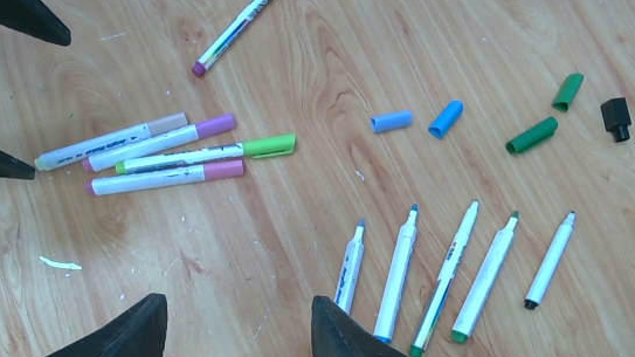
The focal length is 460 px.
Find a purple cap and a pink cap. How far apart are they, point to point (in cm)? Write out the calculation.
Purple cap: pixel (220, 124), depth ≈ 35.7 cm
Pink cap: pixel (226, 169), depth ≈ 35.0 cm
Offset across the image ≈ 3.6 cm
Depth offset = 35.7 - 35.0 = 0.7 cm
Total distance = √(offset across the image² + depth offset²) = √(3.6² + 0.7²) = 3.7 cm
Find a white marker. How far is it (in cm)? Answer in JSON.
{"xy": [483, 285], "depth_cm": 33.3}
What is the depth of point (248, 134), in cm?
36.6
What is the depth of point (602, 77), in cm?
37.3
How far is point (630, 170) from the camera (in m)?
0.359
